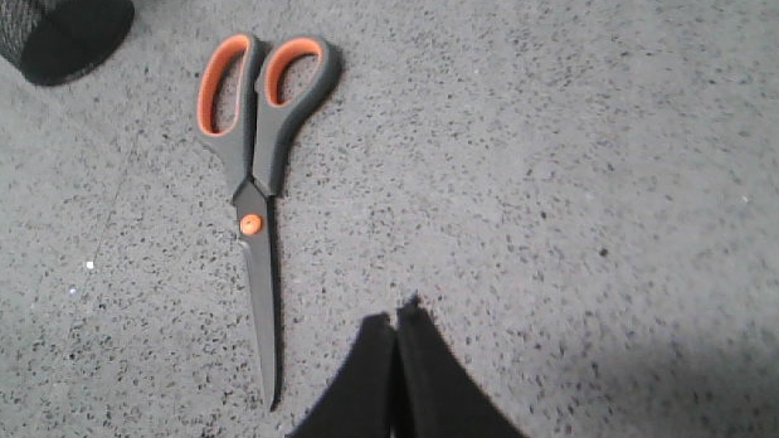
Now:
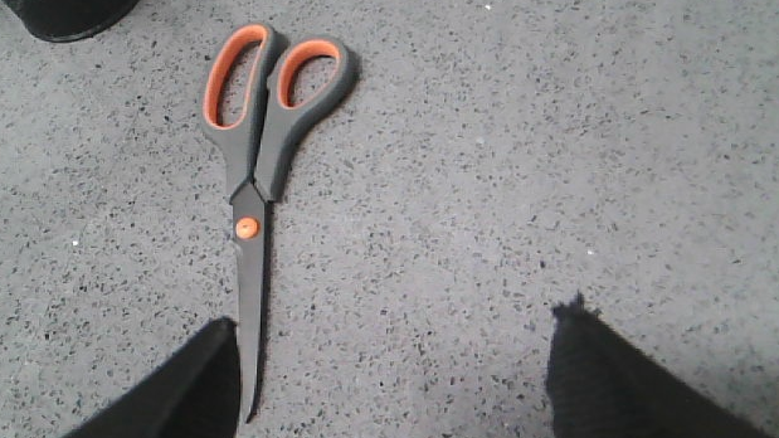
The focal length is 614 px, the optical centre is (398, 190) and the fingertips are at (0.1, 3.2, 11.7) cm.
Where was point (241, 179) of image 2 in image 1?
[240, 180]
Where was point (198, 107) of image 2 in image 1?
[193, 121]
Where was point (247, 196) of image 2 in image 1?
[248, 195]
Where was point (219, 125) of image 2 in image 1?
[214, 133]
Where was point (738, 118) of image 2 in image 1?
[718, 44]
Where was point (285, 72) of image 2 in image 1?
[271, 73]
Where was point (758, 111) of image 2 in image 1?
[737, 33]
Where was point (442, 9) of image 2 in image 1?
out of view
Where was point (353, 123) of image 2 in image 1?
[342, 112]
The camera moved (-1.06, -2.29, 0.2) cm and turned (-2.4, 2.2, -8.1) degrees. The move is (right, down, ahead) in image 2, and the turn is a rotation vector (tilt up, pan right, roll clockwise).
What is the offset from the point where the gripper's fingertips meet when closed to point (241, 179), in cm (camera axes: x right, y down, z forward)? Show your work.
In image 1: (240, 180)
Lens distortion: small
Corrected for the turn = (240, 180) rotated by (2.4, -2.2, 8.1) degrees = (219, 130)
Disparity in y = 130 - 179 = -49 px
Pixels from centre = 130 - 190 = -60 px
Depth = (focal length * move down - pixels from centre * move ahead) / disparity = (614 * (-2.29) - (-60) * 0.2) / (-49) = (-1406.06 - (-12)) / (-49) = -1394.06 / (-49) = 28.5 cm
Right of the camera = (x - centre x) * depth / focal length = (241 - 398) * 28.5 / 614 = -7.3 cm
Down from the camera = (y - centre y) * depth / focal length = (179 - 190) * 28.5 / 614 = -0.5 cm
From the fingertips = (right, down, depth) - fingertips = (-7.3, -0.5, 28.5) - (0.1, 3.2, 11.7) = (-7.4, -3.7, 16.8) cm
If I closed now, would that point be between the fingertips? no
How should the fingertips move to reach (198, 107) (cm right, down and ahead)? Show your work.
In image 1: (193, 121)
Lens distortion: small
Corrected for the turn = (193, 121) rotated by (2.4, -2.2, 8.1) degrees = (179, 63)
Disparity in y = 63 - 107 = -44 px
Pixels from centre = 63 - 190 = -127 px
Depth = (focal length * move down - pixels from centre * move ahead) / disparity = (614 * (-2.29) - (-127) * 0.2) / (-44) = (-1406.06 - (-25.4)) / (-44) = -1380.66 / (-44) = 31.4 cm
Right of the camera = (x - centre x) * depth / focal length = (198 - 398) * 31.4 / 614 = -10.2 cm
Down from the camera = (y - centre y) * depth / focal length = (107 - 190) * 31.4 / 614 = -4.2 cm
From the fingertips = (right, down, depth) - fingertips = (-10.2, -4.2, 31.4) - (0.1, 3.2, 11.7) = (-10.3, -7.4, 19.7) cm
If I closed now, would that point be between the fingertips? no
